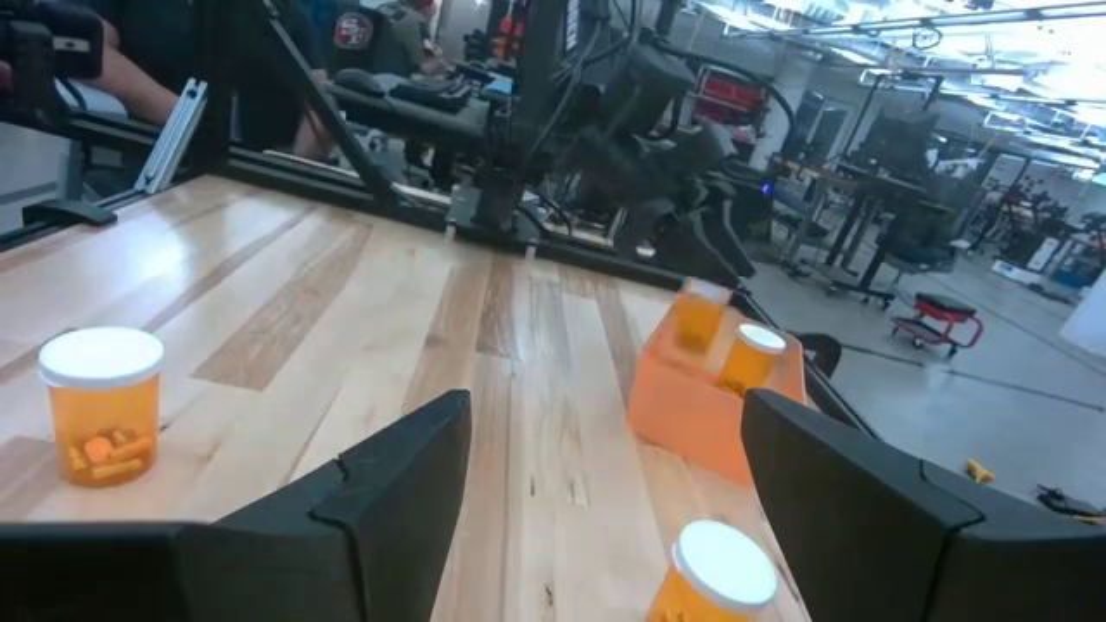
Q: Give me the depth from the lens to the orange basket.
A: ~42.4cm
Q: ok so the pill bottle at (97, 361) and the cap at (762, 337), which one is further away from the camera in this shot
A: the cap
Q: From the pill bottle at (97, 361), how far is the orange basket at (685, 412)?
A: ~35.5cm
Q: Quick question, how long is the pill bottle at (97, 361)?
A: ~7.6cm
